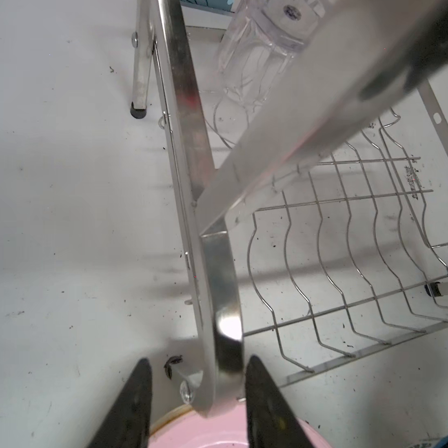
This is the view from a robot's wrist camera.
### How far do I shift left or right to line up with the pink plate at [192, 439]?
2 millimetres left

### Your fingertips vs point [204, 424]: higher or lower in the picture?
higher

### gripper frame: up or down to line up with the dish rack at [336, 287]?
down

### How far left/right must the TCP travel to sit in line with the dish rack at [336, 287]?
142 millimetres right

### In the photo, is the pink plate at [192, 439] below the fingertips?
yes

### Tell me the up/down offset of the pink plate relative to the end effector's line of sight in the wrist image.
114 millimetres down

